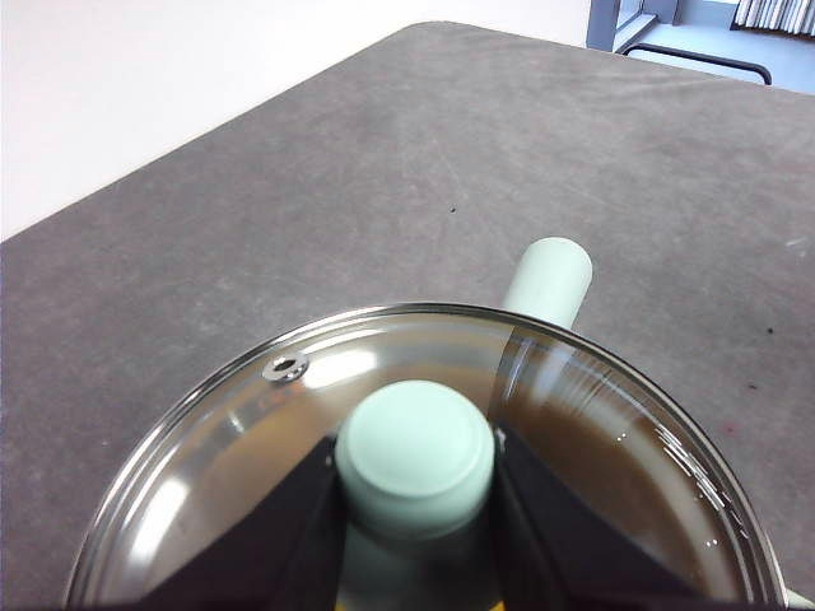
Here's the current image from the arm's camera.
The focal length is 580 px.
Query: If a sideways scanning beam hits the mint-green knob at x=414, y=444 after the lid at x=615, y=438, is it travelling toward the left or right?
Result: Left.
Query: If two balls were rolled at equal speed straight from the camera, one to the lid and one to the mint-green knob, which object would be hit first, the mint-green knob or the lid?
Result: The mint-green knob.
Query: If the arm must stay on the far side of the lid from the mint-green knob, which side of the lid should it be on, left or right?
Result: Right.
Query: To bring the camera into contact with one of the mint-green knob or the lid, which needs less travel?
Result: The mint-green knob.
